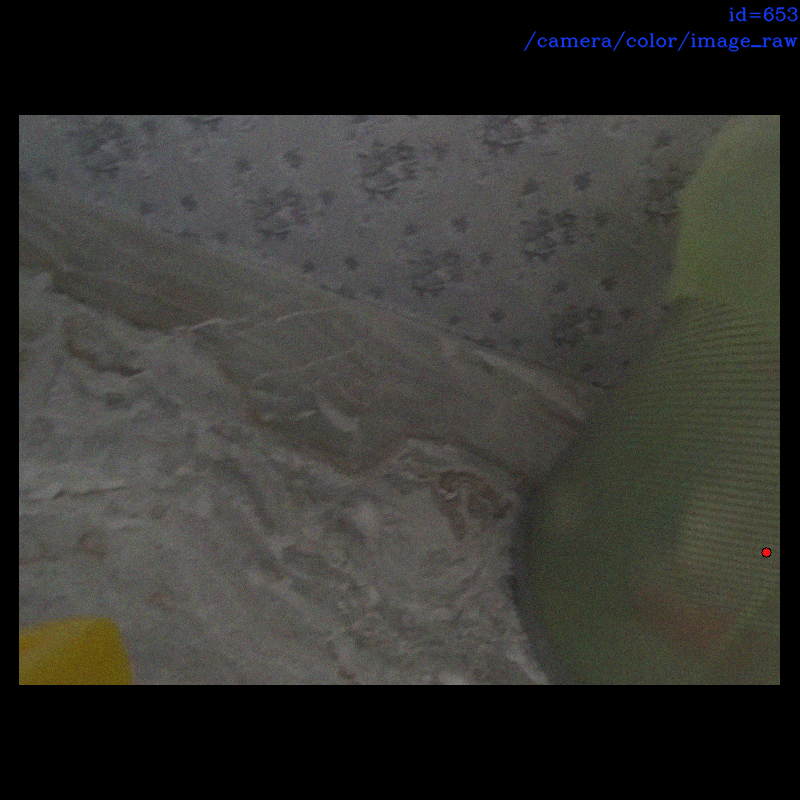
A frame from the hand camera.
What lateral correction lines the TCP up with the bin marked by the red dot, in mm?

right: 105

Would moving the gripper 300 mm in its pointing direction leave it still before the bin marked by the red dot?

No

